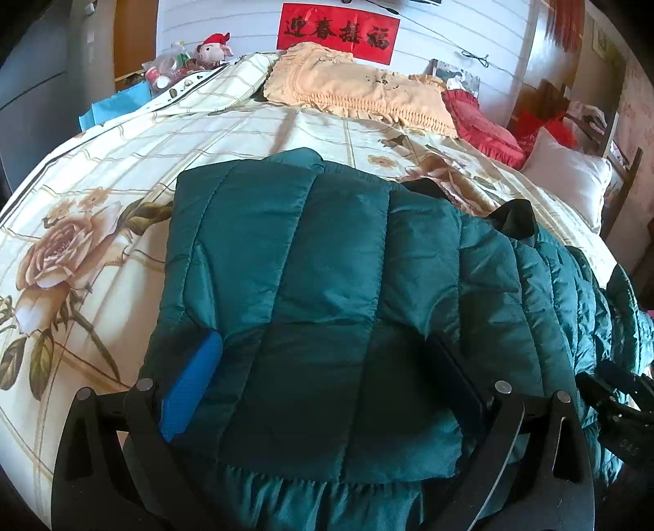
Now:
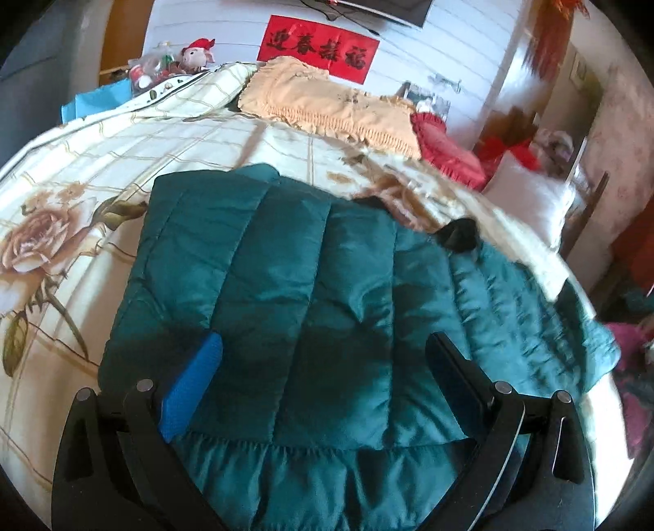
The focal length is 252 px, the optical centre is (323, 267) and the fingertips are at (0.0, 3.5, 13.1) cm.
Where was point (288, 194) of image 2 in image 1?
[337, 179]
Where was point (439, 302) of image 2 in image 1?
[509, 307]
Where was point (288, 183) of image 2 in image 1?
[333, 169]
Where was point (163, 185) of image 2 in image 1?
[192, 179]
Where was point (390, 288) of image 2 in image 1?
[457, 299]
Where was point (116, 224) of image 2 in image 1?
[143, 229]
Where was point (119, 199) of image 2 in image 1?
[144, 201]
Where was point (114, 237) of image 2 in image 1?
[141, 242]
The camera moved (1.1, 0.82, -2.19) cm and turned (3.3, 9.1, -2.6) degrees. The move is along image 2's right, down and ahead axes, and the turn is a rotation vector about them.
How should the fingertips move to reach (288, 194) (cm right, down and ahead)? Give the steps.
Match in image 1: (337, 179)
Lens distortion: too large to triangulate
Estimated depth ≈ 17.1 cm
Right of the camera = (x - centre x) × depth / focal length = (288 - 323) × 17.1 / 252 = -2.4 cm
Down from the camera = (y - centre y) × depth / focal length = (194 - 267) × 17.1 / 252 = -5.0 cm
From the fingertips = (right, down, depth) - fingertips = (-2.4, -5.0, 17.1) - (0.0, 3.5, 13.1) = (-2.4, -8.5, 4.0) cm
Between the fingers? no
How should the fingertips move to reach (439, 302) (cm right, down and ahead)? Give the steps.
Match in image 1: (509, 307)
Lens distortion: too large to triangulate
Estimated depth ≈ 15.4 cm
Right of the camera ≈ 7.8 cm
Down from the camera ≈ 2.3 cm
From the fingertips = (right, down, depth) - fingertips = (7.8, 2.3, 15.4) - (0.0, 3.5, 13.1) = (7.8, -1.2, 2.3) cm
Between the fingers? no
